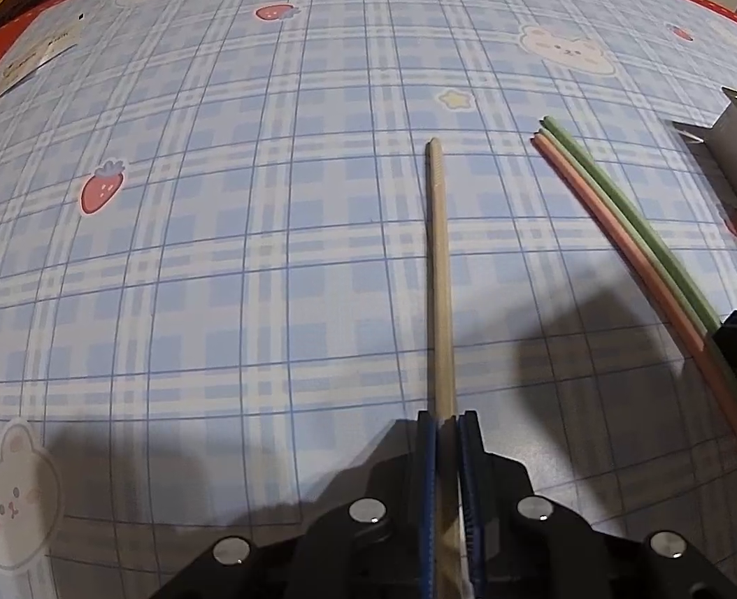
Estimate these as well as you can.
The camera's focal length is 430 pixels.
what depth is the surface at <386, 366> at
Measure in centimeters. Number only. 13.5
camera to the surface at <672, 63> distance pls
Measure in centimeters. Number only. 23.4
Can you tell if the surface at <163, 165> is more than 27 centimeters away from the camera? No.
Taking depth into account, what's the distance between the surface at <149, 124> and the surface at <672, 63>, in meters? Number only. 0.355
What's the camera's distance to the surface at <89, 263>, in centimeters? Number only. 15.4
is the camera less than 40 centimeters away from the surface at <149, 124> Yes.
